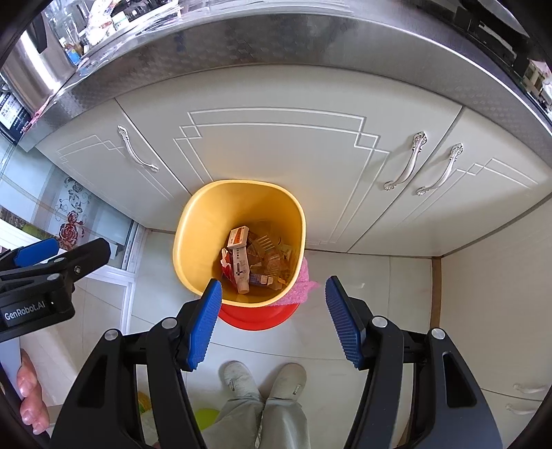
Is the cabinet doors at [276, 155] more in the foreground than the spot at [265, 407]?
Yes

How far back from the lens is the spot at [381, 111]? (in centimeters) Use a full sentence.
The camera is separated from the spot at [381, 111] by 17.7 centimeters.

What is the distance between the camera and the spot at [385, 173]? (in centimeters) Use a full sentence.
Looking through the camera, the spot at [385, 173] is about 27.9 centimeters away.

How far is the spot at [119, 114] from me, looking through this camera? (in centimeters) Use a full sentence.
As far as I can tell, the spot at [119, 114] is 20.8 centimeters from the camera.

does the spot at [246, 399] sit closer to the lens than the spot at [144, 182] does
No

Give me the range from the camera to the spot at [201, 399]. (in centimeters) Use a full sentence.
Looking through the camera, the spot at [201, 399] is about 61.7 centimeters away.

